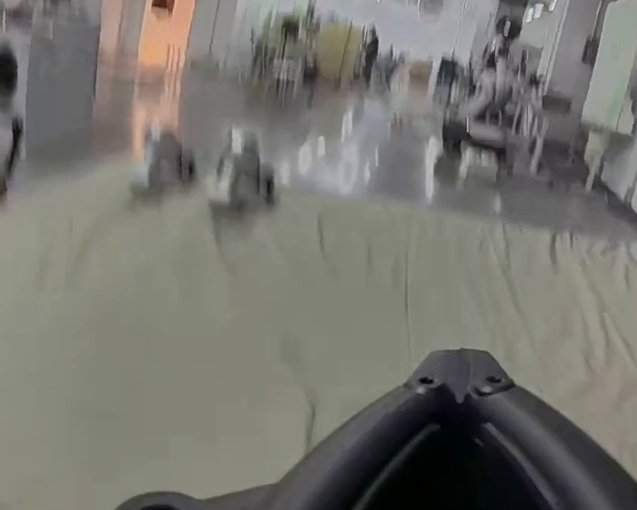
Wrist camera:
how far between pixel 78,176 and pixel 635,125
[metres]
4.29
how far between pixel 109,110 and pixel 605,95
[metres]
4.91
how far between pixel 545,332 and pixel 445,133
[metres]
3.87
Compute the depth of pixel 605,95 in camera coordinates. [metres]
3.46
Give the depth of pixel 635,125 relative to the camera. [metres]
3.16
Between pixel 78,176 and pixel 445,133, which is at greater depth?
pixel 445,133
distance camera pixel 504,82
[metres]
3.77
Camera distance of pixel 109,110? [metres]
3.74
